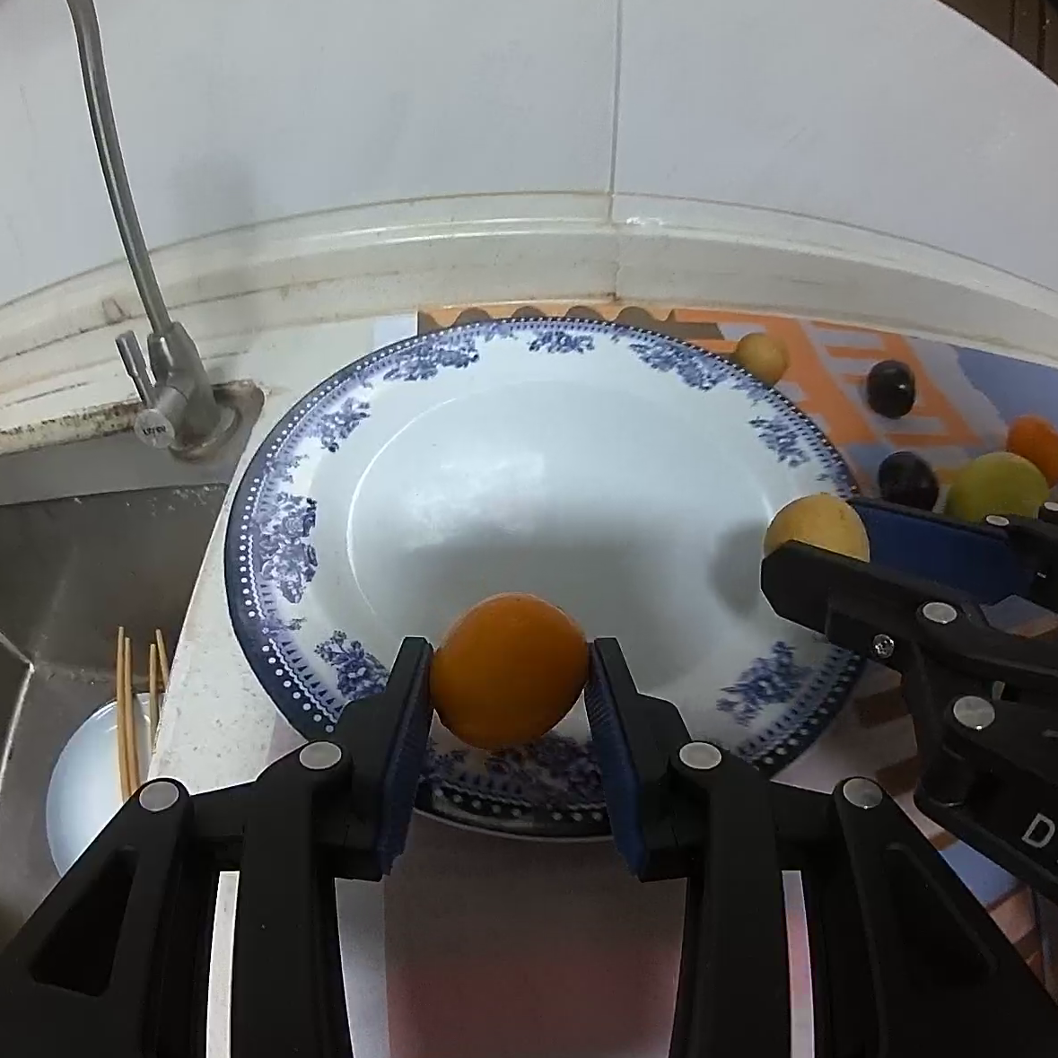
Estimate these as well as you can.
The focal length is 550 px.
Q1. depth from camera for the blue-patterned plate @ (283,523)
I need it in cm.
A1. The blue-patterned plate @ (283,523) is at a depth of 16.7 centimeters.

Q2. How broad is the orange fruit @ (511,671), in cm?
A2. The true width of the orange fruit @ (511,671) is 3.0 centimeters.

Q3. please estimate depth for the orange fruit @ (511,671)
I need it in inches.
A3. The estimated depth of the orange fruit @ (511,671) from the camera is 4.0 inches.

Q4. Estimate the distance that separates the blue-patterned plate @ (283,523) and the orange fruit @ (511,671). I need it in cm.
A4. The actual distance between the blue-patterned plate @ (283,523) and the orange fruit @ (511,671) is close to 10.1 centimeters.

